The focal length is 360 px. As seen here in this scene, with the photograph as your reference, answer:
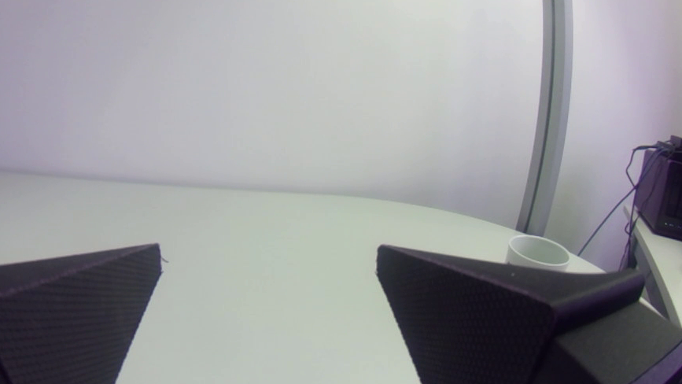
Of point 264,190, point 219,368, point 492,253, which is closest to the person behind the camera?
point 219,368

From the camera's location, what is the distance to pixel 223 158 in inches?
30.20

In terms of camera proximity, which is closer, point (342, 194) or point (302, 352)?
point (302, 352)

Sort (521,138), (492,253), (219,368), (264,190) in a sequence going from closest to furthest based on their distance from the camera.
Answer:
(219,368)
(492,253)
(264,190)
(521,138)

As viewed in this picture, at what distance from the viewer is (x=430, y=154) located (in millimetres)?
854

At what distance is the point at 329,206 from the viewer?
73.7cm

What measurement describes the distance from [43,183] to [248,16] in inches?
24.17

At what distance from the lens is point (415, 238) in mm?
619

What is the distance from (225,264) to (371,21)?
591 mm

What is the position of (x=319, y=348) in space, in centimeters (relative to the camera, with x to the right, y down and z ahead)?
(-1.6, 15.6, 33.4)

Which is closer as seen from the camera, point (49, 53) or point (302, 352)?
point (302, 352)

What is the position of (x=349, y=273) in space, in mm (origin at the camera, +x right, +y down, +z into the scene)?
(14, 112, 488)

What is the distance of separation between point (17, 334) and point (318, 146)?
0.772 metres

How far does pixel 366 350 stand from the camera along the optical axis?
1.114 ft

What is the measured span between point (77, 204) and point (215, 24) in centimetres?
47.3

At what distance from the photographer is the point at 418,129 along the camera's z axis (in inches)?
32.68

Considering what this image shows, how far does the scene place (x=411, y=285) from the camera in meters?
0.097

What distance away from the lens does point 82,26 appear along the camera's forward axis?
1.983 ft

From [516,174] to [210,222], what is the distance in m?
0.795

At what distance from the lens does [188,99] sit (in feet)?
2.337

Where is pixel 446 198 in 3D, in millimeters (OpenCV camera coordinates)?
(271, 20, 899)

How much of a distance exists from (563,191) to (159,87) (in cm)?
116.9

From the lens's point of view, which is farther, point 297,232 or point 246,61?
point 246,61
